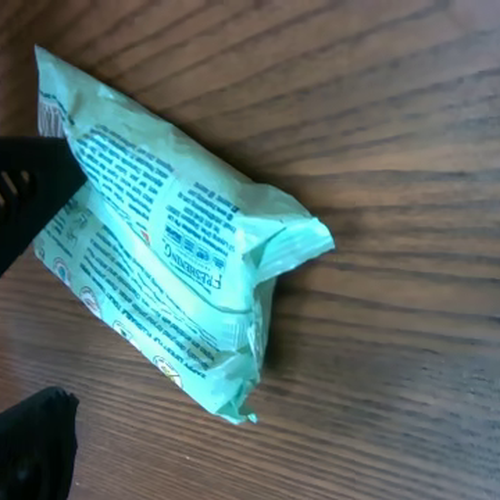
Camera-to-green packet seen at column 168, row 243 range, in meters? No need to be exact.
=> 0.12 metres
For the green packet seen at column 168, row 243, what's the left/right correction for the gripper, in meters? No need to be exact.
=> 0.04 metres to the left
Which way, up or down in its own camera frame, should the end effector shift to point directly at the green packet seen at column 168, row 243?
=> up
